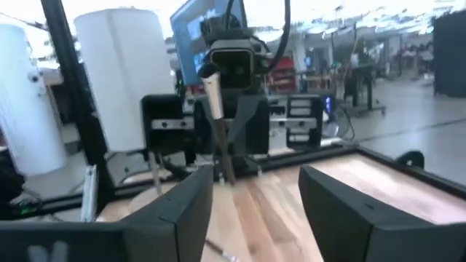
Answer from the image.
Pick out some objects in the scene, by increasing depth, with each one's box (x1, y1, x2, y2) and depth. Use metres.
white cylinder: [74, 9, 175, 152], 0.404 m
computer monitor: [170, 0, 247, 85], 1.269 m
white cylinder: [0, 25, 67, 176], 3.455 m

